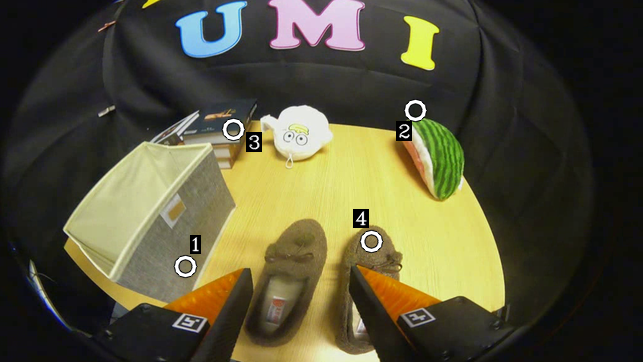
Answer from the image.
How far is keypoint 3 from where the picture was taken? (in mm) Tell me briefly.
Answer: Maybe 441 mm.
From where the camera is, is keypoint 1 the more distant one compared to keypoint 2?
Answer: no
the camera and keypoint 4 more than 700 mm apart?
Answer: no
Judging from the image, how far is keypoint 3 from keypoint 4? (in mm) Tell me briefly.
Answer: Roughly 405 mm.
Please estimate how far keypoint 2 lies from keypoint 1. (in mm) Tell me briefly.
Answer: 991 mm
